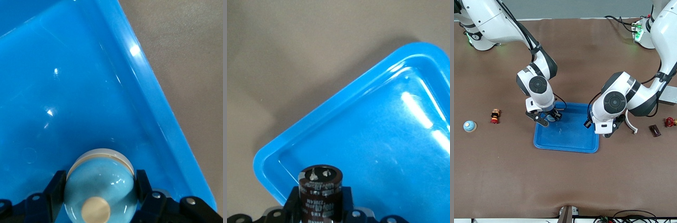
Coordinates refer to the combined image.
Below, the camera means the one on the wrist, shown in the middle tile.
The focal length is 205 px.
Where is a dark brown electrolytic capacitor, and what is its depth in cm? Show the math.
Location: (320, 203)
Edge pixels: (301, 203), (341, 203)
Size in pixels = 341 - 301 = 40 px
Actual size ≈ 2.8 cm
Depth = focal length × actual size / size in pixels = 205 × 2.8 / 40 = 14.3 cm
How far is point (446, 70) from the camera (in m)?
0.200
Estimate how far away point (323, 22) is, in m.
0.224
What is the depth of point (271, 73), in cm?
24.8
